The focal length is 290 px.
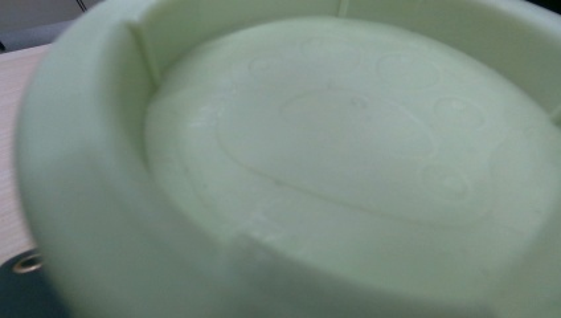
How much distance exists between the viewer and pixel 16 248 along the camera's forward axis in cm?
21.4

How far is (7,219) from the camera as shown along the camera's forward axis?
228 mm

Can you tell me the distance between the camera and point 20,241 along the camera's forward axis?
21.7 centimetres
